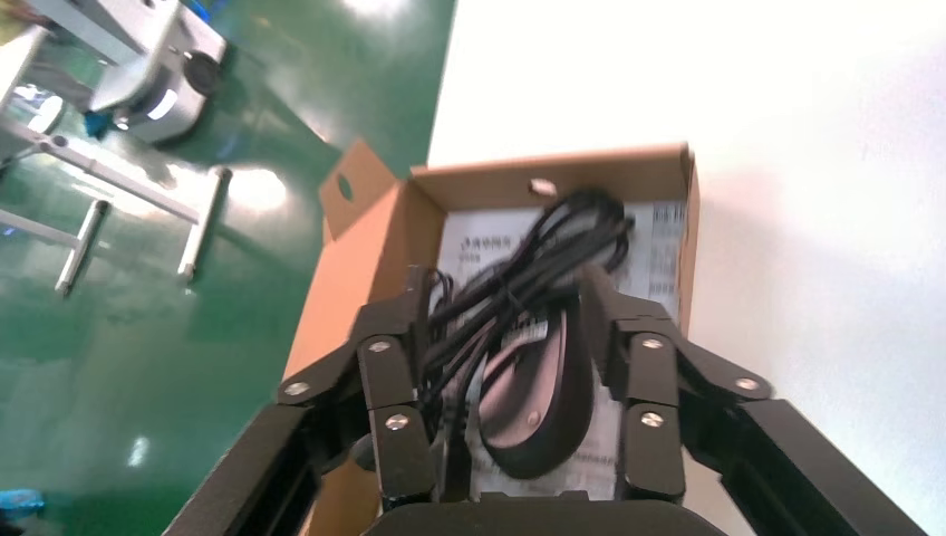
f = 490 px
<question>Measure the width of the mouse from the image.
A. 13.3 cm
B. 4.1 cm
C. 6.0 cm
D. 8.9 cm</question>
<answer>C. 6.0 cm</answer>
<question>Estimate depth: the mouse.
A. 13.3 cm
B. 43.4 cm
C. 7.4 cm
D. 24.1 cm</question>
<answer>D. 24.1 cm</answer>
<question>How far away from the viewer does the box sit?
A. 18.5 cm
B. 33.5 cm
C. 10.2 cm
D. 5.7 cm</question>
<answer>B. 33.5 cm</answer>
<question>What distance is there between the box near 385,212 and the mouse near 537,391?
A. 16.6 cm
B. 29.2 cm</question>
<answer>A. 16.6 cm</answer>
